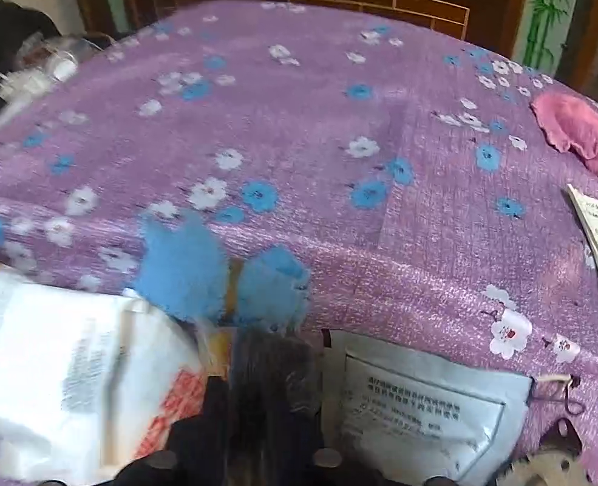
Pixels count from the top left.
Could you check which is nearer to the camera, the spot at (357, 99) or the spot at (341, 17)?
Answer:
spot at (357, 99)
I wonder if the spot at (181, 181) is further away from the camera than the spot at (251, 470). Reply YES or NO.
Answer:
YES.
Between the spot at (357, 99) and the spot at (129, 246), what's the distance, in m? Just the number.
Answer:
0.217
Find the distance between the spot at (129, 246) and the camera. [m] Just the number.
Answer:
0.195
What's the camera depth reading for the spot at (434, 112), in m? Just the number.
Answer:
0.299
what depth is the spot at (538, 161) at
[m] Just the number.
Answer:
0.268
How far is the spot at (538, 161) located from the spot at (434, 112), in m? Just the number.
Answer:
0.097
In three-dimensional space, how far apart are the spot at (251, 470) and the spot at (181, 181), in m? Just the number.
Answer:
0.180
